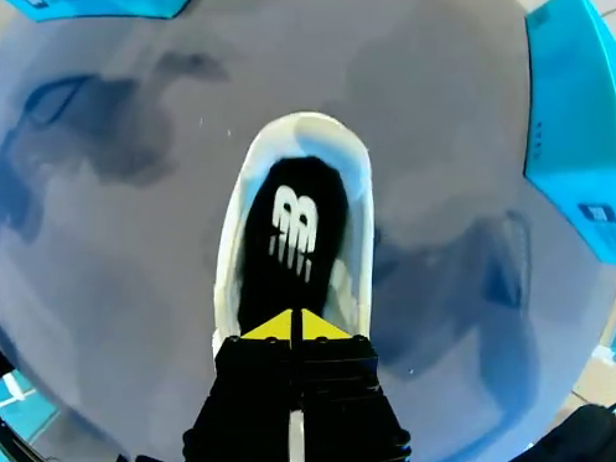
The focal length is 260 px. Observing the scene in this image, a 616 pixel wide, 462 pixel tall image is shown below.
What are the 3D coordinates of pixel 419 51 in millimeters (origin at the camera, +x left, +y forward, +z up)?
(-111, 192, 172)

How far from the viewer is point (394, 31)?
0.617 feet

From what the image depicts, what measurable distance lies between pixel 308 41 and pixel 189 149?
5.50 inches

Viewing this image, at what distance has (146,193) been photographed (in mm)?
191

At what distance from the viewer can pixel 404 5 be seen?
0.184 m

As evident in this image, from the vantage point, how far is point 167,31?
171 millimetres

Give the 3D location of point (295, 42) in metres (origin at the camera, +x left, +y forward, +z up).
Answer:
(0.009, 0.184, 0.163)

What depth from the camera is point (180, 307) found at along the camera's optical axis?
20.6 cm

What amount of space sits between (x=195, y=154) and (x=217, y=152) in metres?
0.019

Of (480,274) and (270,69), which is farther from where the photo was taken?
(480,274)

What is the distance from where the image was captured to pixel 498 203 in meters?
0.217

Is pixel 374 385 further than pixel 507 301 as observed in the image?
No

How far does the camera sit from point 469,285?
225mm

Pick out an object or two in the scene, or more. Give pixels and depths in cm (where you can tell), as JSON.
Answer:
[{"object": "black insole", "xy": [299, 226], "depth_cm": 16.1}, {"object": "shoe", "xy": [299, 157]}]

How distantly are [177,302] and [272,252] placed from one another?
115 millimetres

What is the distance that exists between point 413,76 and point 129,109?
0.264 m

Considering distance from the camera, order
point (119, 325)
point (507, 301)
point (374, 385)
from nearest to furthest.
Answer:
1. point (374, 385)
2. point (119, 325)
3. point (507, 301)

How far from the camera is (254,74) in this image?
186 mm
